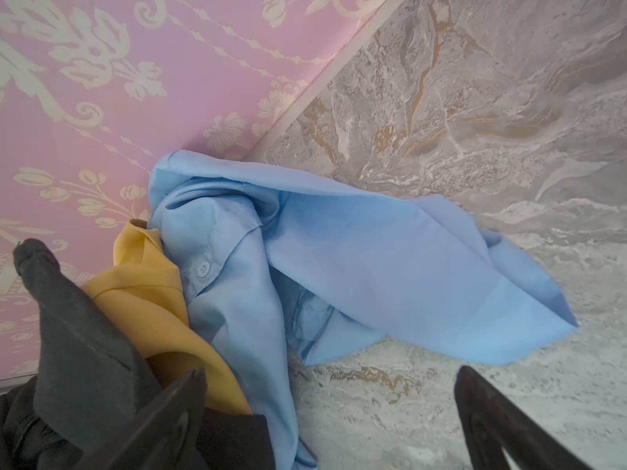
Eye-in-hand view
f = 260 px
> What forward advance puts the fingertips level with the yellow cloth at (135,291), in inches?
3.2 inches
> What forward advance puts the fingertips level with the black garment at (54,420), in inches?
1.5 inches
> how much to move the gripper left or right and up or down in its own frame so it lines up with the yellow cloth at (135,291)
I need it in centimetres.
left: 12.9 centimetres, down: 2.6 centimetres
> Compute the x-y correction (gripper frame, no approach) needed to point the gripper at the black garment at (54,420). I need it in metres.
left: 0.171 metres, down: 0.085 metres
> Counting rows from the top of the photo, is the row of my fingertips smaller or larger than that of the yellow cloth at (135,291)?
larger
